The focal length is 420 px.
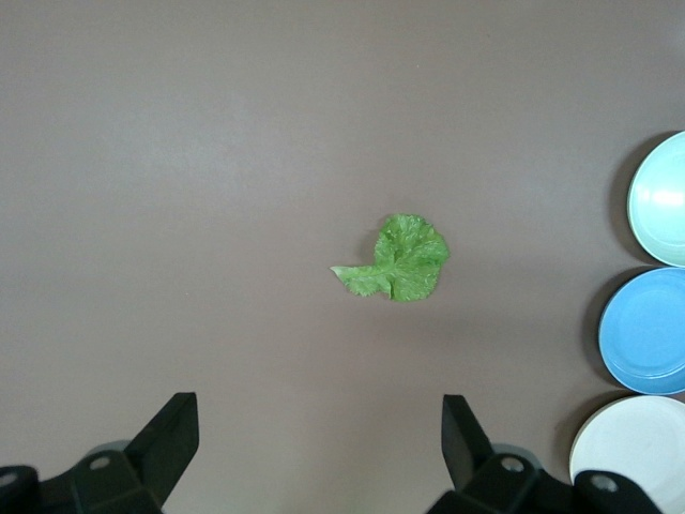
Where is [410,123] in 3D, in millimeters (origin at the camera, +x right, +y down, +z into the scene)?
(93, -198, 596)

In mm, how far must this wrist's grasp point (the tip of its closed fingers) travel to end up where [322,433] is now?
544

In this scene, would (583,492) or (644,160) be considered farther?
(644,160)

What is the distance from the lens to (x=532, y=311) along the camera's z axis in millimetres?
636

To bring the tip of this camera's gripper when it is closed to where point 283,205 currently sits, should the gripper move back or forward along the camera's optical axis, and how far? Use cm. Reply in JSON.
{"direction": "forward", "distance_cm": 44.8}

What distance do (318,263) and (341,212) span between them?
0.084m

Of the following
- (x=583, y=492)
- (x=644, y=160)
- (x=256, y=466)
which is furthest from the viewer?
(x=256, y=466)

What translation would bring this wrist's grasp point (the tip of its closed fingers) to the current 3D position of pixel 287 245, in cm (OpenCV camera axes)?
(-7.7, -8.6, 45.6)

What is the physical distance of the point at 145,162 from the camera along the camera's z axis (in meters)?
0.602

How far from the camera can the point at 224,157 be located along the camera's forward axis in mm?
602

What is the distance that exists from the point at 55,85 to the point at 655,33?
0.851 meters

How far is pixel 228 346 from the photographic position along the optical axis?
64.3 cm

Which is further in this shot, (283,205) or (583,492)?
(283,205)

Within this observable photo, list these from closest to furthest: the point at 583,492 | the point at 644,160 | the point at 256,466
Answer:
the point at 583,492 → the point at 644,160 → the point at 256,466

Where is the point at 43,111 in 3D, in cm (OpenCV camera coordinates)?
(-43.5, -21.5, 59.1)

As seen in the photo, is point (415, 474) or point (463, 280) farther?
point (415, 474)

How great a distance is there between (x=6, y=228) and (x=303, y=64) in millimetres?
503

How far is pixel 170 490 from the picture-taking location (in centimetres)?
12.7

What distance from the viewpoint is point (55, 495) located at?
0.100 meters

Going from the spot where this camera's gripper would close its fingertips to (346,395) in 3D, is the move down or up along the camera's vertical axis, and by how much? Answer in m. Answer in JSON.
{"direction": "down", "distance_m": 0.149}

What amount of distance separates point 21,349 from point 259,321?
377 millimetres

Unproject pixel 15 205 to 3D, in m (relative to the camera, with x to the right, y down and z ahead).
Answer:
(-0.490, -0.084, 0.610)

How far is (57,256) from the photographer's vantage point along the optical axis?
0.621m

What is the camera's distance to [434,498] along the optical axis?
68.2 cm

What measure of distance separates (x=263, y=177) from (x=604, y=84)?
19.95 inches

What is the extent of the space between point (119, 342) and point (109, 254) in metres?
0.138

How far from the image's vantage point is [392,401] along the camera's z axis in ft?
2.153
